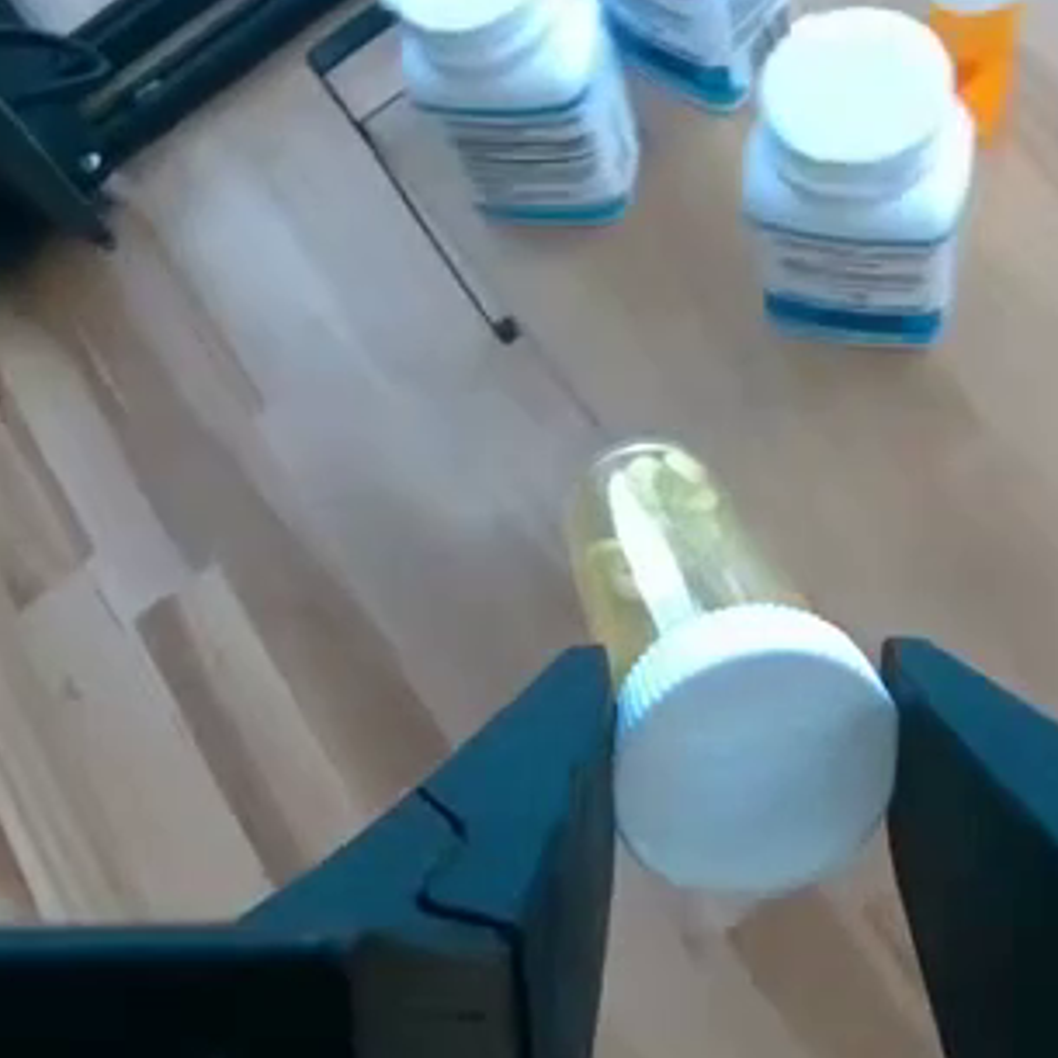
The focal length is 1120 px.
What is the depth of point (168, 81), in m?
0.560
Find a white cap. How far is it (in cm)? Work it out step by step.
Location: (751, 702)
Opposite edges: (756, 608), (756, 893)
Size in pixels = 893 - 608 = 285 px
Real size ≈ 2.6 cm
Distance = focal length · real size / size in pixels = 1120 · 2.6 / 285 = 10.2 cm
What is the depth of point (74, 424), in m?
0.521
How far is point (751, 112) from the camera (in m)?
0.331
